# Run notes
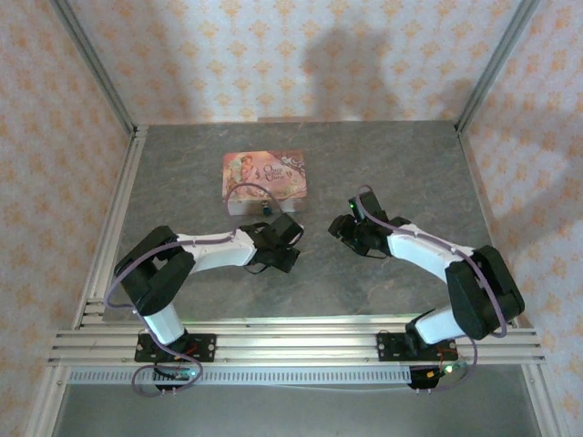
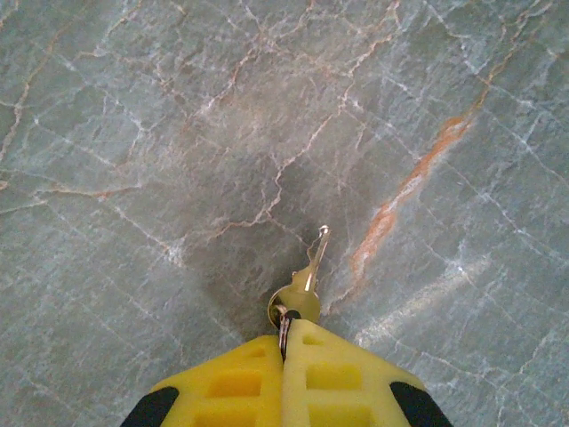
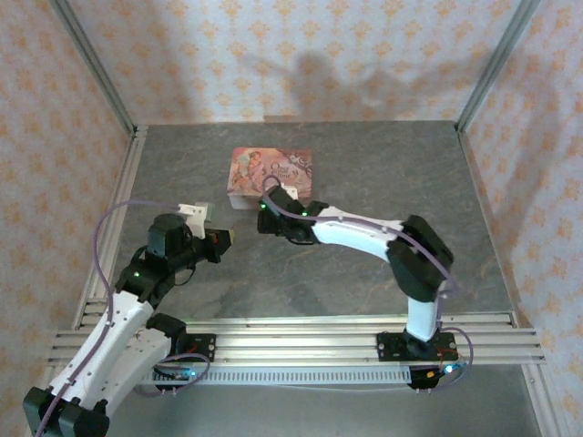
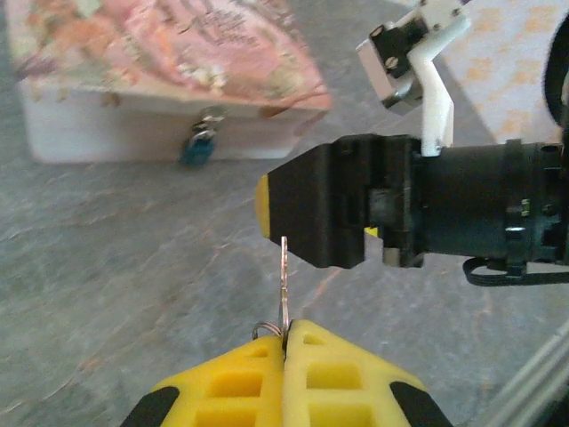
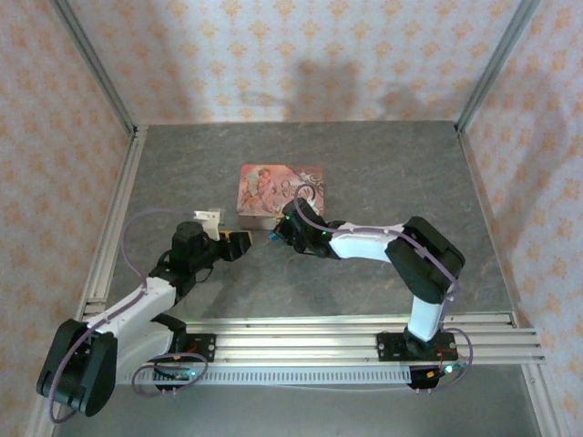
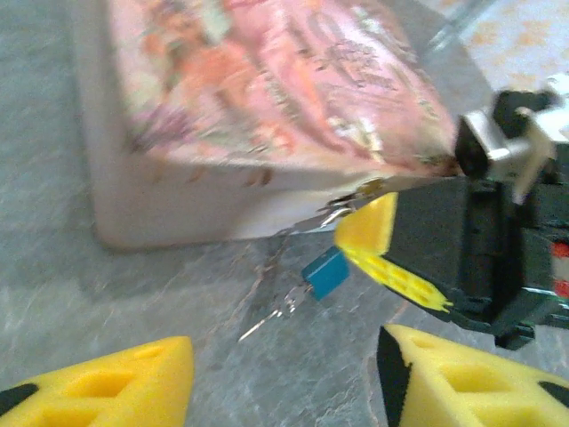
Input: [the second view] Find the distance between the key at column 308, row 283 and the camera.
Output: 9.6cm
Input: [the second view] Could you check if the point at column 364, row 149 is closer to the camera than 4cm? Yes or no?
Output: no
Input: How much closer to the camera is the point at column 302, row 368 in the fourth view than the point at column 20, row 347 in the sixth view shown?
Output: 7.7cm
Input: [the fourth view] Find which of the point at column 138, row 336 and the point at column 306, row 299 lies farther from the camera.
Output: the point at column 306, row 299
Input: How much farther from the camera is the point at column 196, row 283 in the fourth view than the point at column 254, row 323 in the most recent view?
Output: 7.8cm
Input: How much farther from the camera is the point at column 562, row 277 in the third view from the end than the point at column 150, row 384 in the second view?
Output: 8.0cm
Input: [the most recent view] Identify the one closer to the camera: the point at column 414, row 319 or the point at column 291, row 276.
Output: the point at column 291, row 276
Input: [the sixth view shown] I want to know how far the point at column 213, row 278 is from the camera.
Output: 20.0cm
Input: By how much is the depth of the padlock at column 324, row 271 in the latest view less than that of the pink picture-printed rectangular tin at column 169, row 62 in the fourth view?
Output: 6.0cm
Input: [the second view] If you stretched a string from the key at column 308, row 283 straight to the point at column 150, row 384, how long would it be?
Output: 5.2cm
